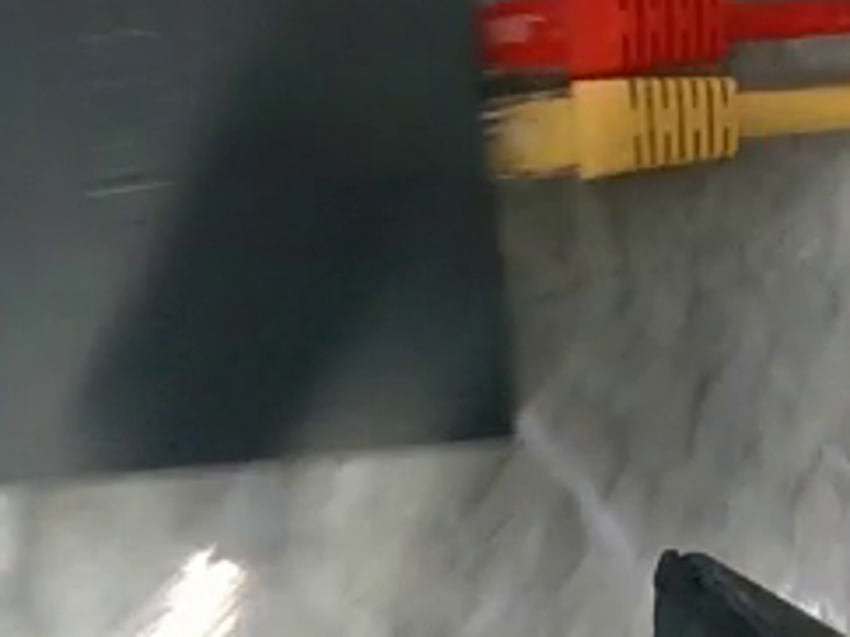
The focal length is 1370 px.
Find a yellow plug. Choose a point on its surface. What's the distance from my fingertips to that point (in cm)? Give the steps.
Where the fingertips would meet: at (255, 574), depth ≈ 14.9 cm
Yellow plug: at (638, 124), depth ≈ 18.8 cm
Ahead = object depth − fingertip depth = 18.8 − 14.9 = 3.9 cm
Right of the fingertips ≈ 5.1 cm
Down from the fingertips ≈ -5.7 cm
Straight-line distance = √(ahead² + right² + down²) = √(3.9² + 5.1² + (-5.7)²) = 8.6 cm
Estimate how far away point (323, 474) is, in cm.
21.9
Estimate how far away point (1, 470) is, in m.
0.20
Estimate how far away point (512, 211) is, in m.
0.21
